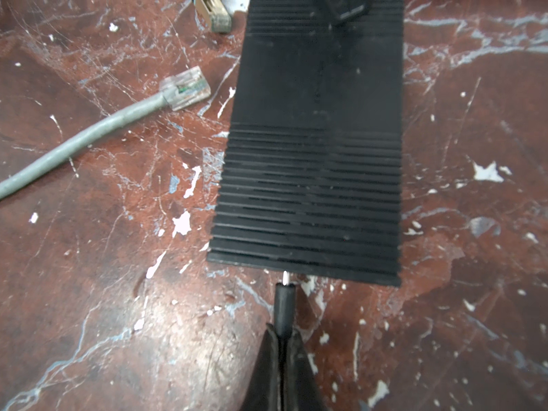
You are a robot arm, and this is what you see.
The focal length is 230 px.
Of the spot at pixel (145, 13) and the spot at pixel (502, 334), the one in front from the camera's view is the spot at pixel (502, 334).
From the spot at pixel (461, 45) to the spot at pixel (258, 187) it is 12.6 cm.
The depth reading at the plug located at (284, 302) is 8.6 cm.
